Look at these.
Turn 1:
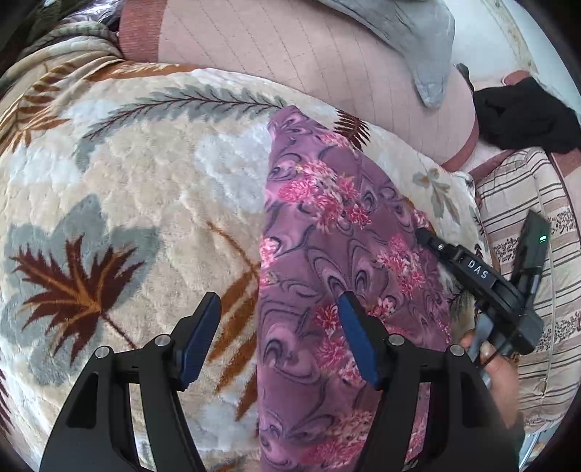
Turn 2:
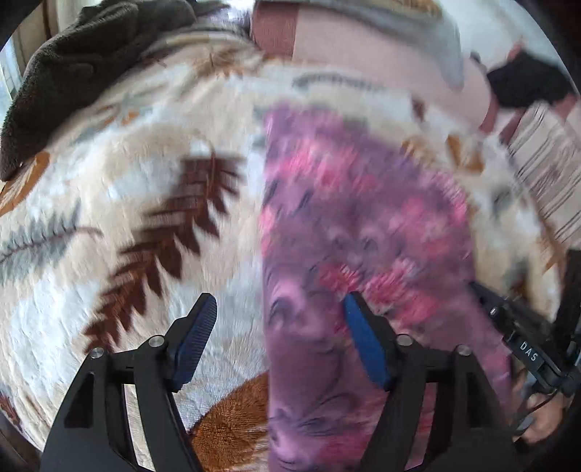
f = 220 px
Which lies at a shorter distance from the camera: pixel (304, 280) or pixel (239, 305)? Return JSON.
{"answer": "pixel (304, 280)"}

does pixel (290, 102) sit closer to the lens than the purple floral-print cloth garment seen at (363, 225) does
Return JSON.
{"answer": false}

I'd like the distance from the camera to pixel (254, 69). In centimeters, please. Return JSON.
{"answer_cm": 27.0}

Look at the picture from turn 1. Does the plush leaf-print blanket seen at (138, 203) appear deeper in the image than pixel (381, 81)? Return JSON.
{"answer": false}

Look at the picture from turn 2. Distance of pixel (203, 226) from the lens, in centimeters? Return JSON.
{"answer_cm": 14.3}

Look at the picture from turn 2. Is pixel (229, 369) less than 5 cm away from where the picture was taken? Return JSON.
{"answer": false}

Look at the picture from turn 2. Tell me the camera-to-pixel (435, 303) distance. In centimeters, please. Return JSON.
{"answer_cm": 11.2}

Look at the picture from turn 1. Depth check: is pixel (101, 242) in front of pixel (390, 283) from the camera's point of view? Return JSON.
{"answer": true}

